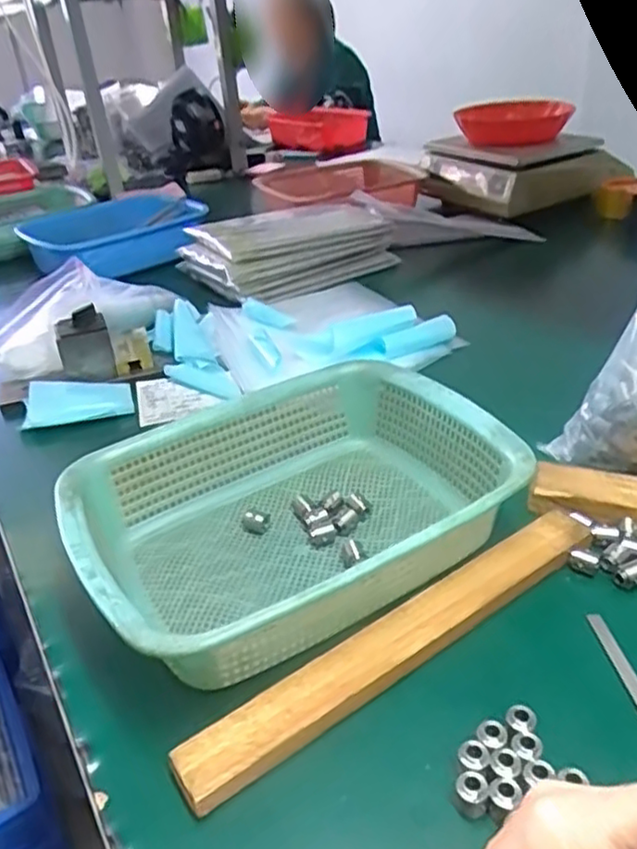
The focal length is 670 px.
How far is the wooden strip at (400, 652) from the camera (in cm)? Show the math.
Edge pixels: (180, 789), (571, 518)
Real span ≈ 29.5 cm
Span in the image = √((571 - 180)² + (789 - 518)²) = 476 px
Depth = focal length × real span / span in the image = 670 × 29.5 / 476 = 41.5 cm
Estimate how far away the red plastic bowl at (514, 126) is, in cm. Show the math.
Edge pixels: (453, 117), (575, 109)
Real span ≈ 22.0 cm
Span in the image = √((575 - 453)² + (117 - 109)²) = 122 px
Depth = focal length × real span / span in the image = 670 × 22.0 / 122 = 120.8 cm
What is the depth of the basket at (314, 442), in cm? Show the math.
Edge pixels: (96, 606), (488, 412)
Real span ≈ 31.4 cm
Span in the image = √((488 - 96)² + (606 - 412)²) = 437 px
Depth = focal length × real span / span in the image = 670 × 31.4 / 437 = 48.1 cm
